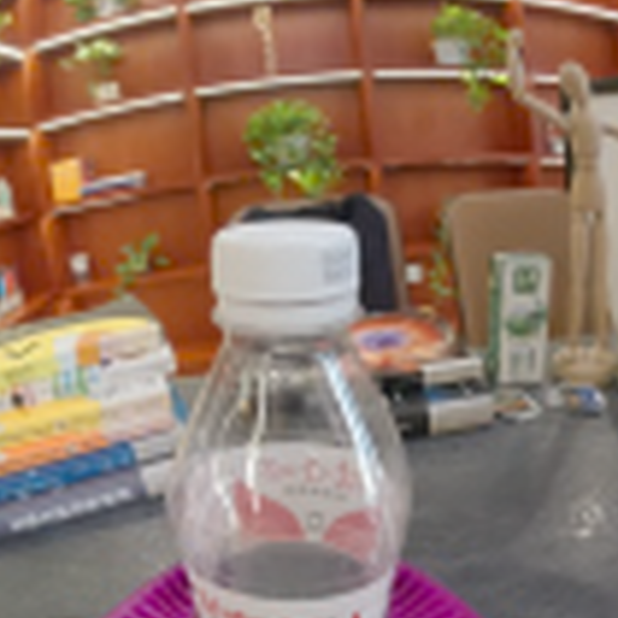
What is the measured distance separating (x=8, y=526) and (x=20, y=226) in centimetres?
251.0

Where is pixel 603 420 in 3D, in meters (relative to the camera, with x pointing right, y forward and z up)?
(0.275, 0.414, -0.098)

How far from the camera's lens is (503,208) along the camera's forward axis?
1.081m

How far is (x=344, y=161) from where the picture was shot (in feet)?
7.844

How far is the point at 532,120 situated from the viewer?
2245 millimetres

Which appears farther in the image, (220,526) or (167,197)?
(167,197)

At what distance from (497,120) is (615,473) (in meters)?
2.465

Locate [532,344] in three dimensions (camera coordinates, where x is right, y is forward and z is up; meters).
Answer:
(0.225, 0.484, -0.032)

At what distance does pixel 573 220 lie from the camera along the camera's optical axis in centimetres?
46.8

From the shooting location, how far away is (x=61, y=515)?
344 millimetres

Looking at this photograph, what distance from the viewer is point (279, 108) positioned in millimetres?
2222

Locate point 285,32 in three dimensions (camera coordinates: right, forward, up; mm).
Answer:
(-103, 2259, 1359)

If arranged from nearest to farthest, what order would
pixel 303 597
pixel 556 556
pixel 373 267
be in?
1. pixel 303 597
2. pixel 556 556
3. pixel 373 267

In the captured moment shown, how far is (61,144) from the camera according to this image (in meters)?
2.380

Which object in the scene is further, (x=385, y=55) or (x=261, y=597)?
(x=385, y=55)

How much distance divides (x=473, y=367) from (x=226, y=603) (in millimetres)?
406

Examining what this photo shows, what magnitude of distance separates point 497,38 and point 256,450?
2.550m

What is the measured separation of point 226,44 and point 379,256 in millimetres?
1775

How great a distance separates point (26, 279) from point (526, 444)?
268.1 centimetres

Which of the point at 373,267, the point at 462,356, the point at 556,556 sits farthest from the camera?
the point at 373,267

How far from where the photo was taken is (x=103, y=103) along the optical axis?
2.230 m

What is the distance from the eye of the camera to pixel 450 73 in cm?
218.0

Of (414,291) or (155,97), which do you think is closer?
(155,97)
